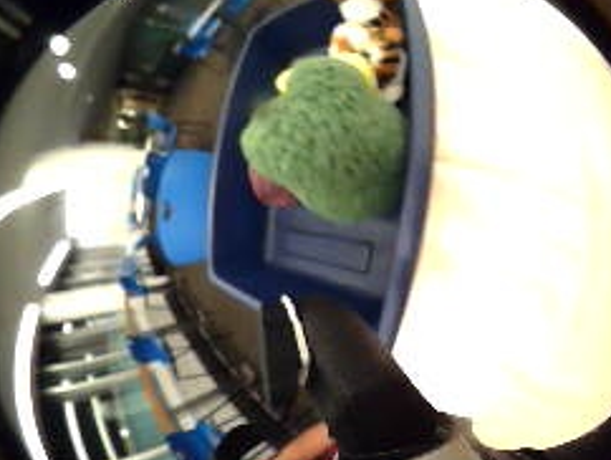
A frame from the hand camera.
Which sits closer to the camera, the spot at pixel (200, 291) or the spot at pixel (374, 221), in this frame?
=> The spot at pixel (374, 221).
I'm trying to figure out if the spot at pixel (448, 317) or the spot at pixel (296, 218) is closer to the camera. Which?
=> The spot at pixel (448, 317).
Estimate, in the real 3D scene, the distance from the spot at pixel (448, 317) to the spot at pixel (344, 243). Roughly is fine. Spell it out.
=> Fourteen centimetres.
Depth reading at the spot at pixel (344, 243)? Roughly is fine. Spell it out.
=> Twenty-three centimetres.
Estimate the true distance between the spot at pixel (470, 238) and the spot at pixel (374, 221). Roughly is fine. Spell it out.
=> Ten centimetres.
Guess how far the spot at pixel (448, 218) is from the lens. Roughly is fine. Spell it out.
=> Seventeen centimetres.
